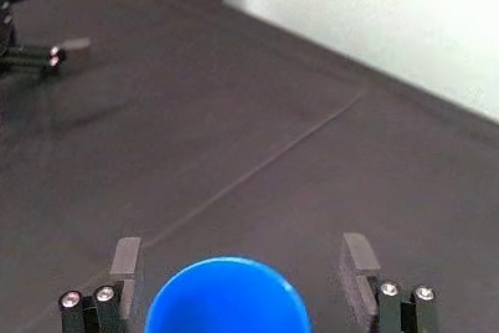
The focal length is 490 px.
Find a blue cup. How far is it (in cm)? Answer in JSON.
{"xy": [226, 303], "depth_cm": 22.4}
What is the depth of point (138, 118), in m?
0.459
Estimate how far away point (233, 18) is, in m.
0.631
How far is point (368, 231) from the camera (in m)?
0.344
